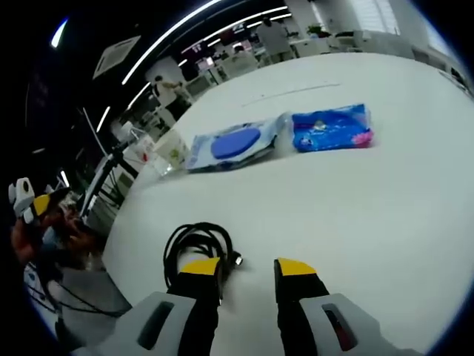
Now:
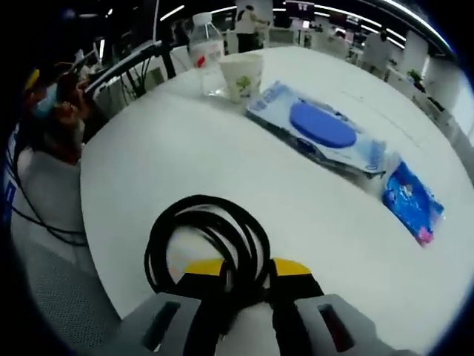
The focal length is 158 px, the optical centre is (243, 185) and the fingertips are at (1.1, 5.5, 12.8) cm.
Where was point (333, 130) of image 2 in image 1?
[241, 139]
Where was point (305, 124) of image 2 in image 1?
[221, 151]
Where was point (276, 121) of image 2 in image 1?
[205, 163]
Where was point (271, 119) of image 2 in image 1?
[202, 164]
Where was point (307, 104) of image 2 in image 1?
[220, 137]
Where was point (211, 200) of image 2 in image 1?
[194, 226]
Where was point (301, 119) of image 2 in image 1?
[219, 150]
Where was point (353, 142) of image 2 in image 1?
[258, 135]
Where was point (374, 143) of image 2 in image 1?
[271, 124]
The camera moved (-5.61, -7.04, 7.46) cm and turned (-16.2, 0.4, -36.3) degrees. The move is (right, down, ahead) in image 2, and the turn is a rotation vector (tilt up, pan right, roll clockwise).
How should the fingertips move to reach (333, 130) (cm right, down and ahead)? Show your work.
In image 1: (241, 139)
Lens distortion: too large to triangulate
Depth ≈ 18.6 cm
Right of the camera ≈ 12.6 cm
Down from the camera ≈ -7.8 cm
Offset = (right, down, depth) − fingertips = (12.6, -7.8, 18.6) − (1.1, 5.5, 12.8) = (11.5, -13.3, 5.8) cm
Would closing now pinch that exact spot? no
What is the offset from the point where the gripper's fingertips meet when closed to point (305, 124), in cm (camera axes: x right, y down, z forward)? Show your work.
In image 1: (221, 151)
Lens distortion: too large to triangulate
Depth ≈ 19.3 cm
Right of the camera ≈ 8.4 cm
Down from the camera ≈ -8.4 cm
Offset = (right, down, depth) − fingertips = (8.4, -8.4, 19.3) − (1.1, 5.5, 12.8) = (7.3, -13.9, 6.5) cm
Would closing now pinch that exact spot? no
